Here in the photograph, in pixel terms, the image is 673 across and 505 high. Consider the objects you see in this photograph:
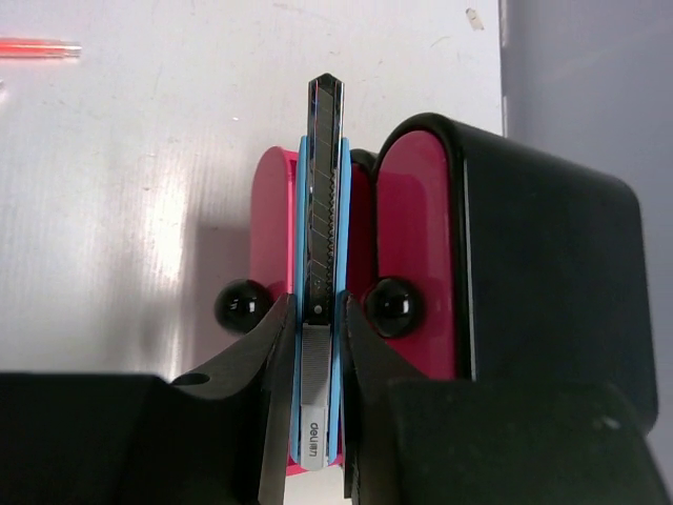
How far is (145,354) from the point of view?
27.1 cm

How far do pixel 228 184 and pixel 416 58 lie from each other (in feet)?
0.885

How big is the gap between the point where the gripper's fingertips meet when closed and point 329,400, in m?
0.033

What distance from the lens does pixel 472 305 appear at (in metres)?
0.177

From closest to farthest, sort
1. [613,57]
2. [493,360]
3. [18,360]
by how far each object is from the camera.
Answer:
[493,360], [18,360], [613,57]

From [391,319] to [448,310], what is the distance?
26 millimetres

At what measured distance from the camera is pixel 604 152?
0.442 m

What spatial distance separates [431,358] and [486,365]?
2.4 centimetres

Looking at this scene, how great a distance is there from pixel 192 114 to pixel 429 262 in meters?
0.218

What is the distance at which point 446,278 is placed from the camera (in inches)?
7.29

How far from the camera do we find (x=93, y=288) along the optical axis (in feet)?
0.847

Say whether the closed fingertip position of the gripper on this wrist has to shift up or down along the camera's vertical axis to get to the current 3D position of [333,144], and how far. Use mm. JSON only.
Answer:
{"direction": "up", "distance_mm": 53}

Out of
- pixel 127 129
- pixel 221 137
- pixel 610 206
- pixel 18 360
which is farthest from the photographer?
pixel 221 137

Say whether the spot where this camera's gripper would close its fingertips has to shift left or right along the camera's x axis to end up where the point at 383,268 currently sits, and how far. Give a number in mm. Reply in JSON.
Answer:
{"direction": "right", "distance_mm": 32}

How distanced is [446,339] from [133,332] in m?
0.201

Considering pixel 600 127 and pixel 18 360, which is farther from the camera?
pixel 600 127

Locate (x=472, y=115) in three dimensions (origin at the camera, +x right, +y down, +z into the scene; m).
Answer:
(0.162, -0.171, 0.489)

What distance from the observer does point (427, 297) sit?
194mm

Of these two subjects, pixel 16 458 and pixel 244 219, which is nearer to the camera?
pixel 16 458

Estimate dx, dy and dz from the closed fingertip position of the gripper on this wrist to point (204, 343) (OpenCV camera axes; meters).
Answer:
(-0.088, 0.044, 0.143)

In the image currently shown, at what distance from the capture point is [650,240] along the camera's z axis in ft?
1.301

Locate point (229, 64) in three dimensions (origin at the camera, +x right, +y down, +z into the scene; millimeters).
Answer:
(-85, -155, 326)

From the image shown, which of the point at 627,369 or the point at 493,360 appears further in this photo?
the point at 627,369

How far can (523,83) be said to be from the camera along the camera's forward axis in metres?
0.536

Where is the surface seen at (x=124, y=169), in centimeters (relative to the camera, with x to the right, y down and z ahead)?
(-14.3, -6.0, 27.6)

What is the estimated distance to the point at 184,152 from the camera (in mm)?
299

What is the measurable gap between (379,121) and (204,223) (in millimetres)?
206
